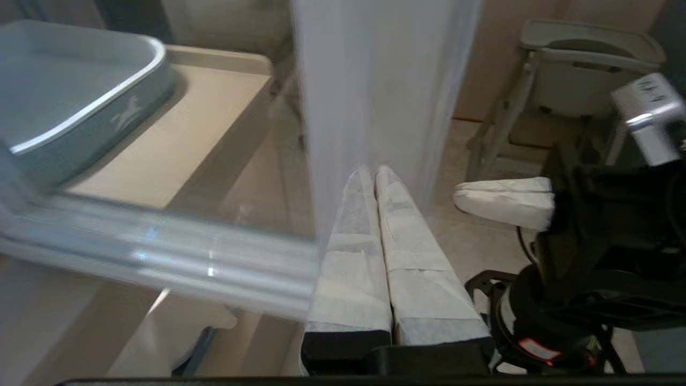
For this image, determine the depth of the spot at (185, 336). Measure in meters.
Around 0.646 m
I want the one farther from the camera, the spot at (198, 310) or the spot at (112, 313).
The spot at (198, 310)
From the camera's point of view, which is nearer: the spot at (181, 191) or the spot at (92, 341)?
The spot at (92, 341)
